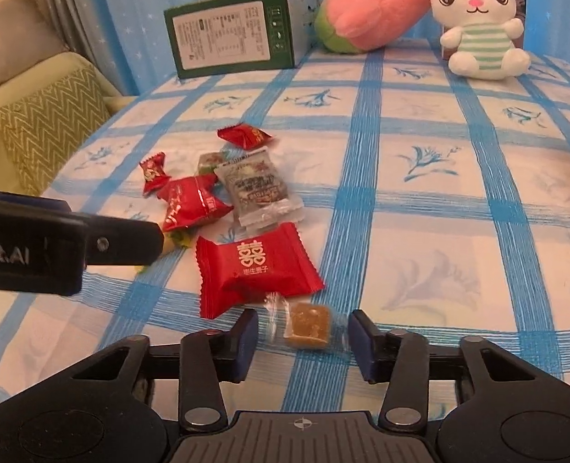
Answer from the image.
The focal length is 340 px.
the point at [446, 442] camera range (cm) = 4.6
camera range to the point at [125, 163] (cm) = 33.7
the point at [47, 173] distance from viewpoint (cm) = 90.1
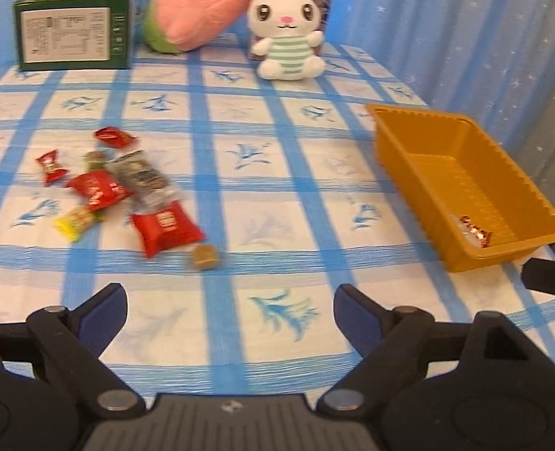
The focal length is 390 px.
the point at [445, 312] camera range (cm) = 35.6
camera range to the point at [432, 211] (cm) = 40.0
the point at [349, 242] distance from viewpoint (cm) = 40.2
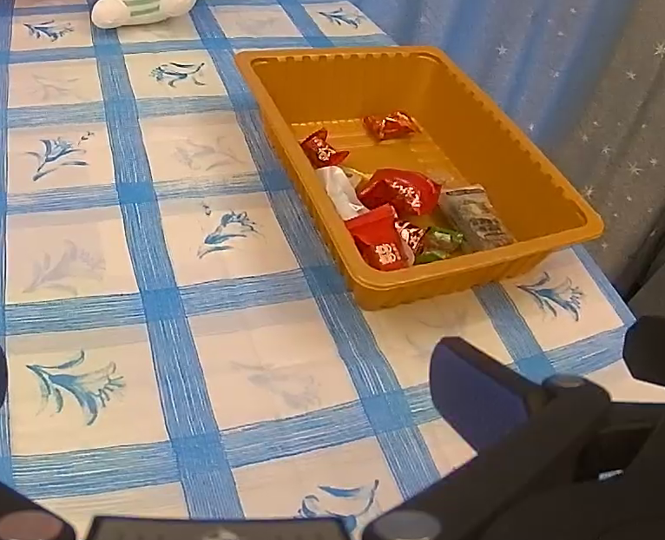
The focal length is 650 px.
the point at [556, 276] camera range (cm) = 51.4
camera range to the point at [274, 128] (cm) = 46.8
the point at [22, 486] distance from viewpoint (cm) = 30.7
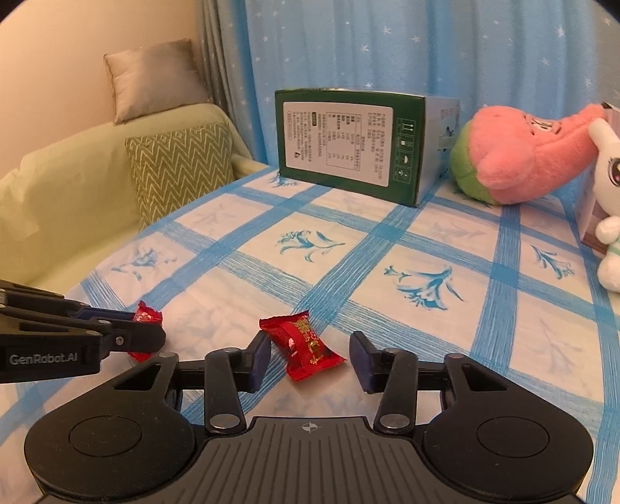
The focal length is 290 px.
the point at [406, 161] camera range (cm) = 28.7
camera range to the point at [391, 105] (cm) = 26.3
the point at [493, 131] distance from viewpoint (cm) = 26.9
